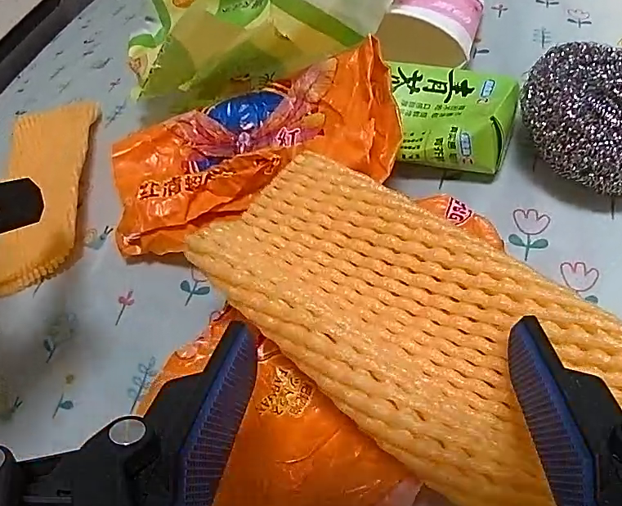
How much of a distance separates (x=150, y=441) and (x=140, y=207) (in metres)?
0.153

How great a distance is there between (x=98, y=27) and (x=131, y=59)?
211mm

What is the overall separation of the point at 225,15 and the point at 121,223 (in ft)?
0.421

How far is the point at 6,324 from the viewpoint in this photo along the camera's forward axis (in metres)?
0.226

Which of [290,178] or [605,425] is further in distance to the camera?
[290,178]

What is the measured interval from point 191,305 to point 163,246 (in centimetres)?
3.0

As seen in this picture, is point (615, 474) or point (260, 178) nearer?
point (615, 474)

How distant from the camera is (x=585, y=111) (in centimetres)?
16.6

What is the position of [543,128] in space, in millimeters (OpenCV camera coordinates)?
(88, -47, 175)

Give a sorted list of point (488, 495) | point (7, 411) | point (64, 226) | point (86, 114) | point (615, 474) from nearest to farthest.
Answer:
point (615, 474), point (488, 495), point (7, 411), point (64, 226), point (86, 114)

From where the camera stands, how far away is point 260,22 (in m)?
0.198

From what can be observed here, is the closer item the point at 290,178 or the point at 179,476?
the point at 179,476

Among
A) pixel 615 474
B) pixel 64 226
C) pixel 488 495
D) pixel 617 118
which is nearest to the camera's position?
pixel 615 474

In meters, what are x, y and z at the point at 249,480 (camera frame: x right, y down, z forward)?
(-0.018, 0.061, 0.127)

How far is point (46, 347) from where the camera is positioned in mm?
212

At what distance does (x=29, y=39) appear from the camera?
0.423 metres

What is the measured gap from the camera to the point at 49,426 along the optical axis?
0.188 metres

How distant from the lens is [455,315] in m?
0.127

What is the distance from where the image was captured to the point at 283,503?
0.121 m

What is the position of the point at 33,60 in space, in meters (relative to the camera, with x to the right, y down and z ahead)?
(-0.282, -0.179, 0.423)

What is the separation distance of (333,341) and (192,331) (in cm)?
8.7

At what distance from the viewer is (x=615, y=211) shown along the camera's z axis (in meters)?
0.179
